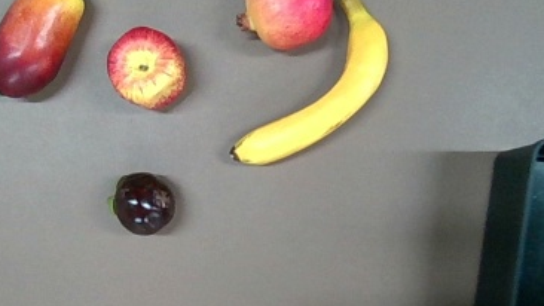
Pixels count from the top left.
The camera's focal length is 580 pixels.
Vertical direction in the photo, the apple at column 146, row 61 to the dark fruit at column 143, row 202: down.
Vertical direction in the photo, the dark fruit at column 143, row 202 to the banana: up.
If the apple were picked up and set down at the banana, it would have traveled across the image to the right.
